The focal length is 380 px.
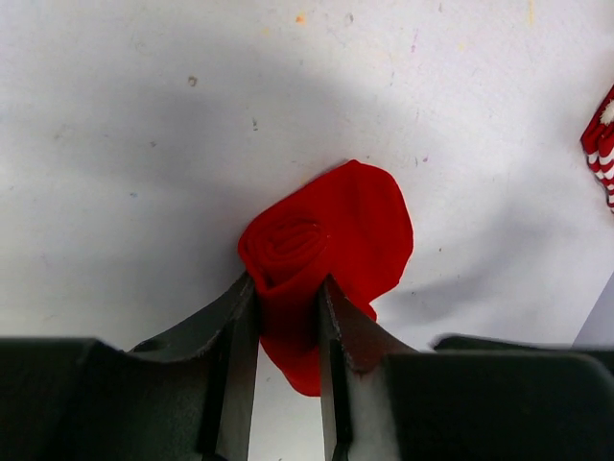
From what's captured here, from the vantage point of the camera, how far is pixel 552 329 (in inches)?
17.23

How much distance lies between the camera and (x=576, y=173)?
302mm

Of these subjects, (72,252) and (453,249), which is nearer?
(72,252)

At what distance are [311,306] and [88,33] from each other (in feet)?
0.35

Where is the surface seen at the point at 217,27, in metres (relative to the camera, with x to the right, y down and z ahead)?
(-0.027, -0.062, 0.113)

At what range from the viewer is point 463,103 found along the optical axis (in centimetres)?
19.1

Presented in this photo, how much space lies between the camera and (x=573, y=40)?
0.23m

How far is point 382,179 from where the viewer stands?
162mm

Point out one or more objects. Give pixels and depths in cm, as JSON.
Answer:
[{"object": "striped sock", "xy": [602, 144], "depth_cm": 28.2}, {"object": "roll", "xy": [326, 226], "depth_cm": 15.3}]

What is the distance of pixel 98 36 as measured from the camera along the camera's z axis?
0.10 meters

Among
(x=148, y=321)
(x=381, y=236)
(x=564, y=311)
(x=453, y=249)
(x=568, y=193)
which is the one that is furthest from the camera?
(x=564, y=311)

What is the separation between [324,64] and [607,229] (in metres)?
0.43

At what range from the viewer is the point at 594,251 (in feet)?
1.35

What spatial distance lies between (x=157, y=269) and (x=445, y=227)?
0.546ft

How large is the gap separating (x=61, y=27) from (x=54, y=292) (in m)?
0.08

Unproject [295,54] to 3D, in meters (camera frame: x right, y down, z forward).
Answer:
(-0.003, -0.062, 0.131)

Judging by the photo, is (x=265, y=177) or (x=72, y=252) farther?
(x=265, y=177)

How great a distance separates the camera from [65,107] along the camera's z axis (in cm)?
10.0
